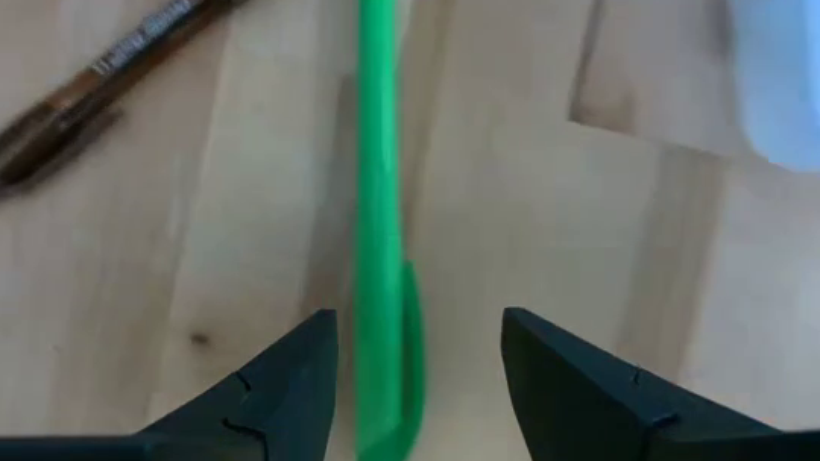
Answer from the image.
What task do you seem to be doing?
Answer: I seem to be lining up to pick up a long, thin green object from a wooden surface.
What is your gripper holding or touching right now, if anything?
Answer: My gripper doesn't seem to be holding anything, as its jaws are open.
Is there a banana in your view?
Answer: No, there is no banana in view.
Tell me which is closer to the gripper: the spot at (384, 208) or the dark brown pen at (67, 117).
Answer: the spot at (384, 208)
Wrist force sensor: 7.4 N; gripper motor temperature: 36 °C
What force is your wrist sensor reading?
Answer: 7.4 N
